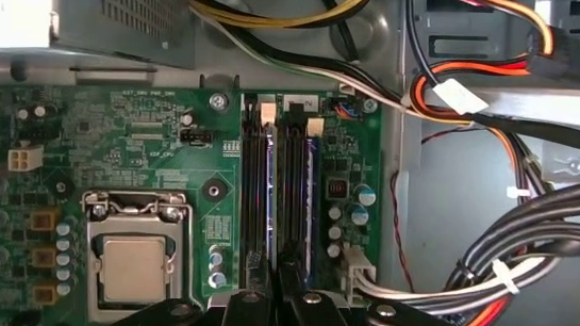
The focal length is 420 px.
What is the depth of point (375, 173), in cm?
20.4
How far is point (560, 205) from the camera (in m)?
0.146
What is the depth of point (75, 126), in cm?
20.4
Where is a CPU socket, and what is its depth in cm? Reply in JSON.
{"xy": [133, 263], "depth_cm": 20.1}
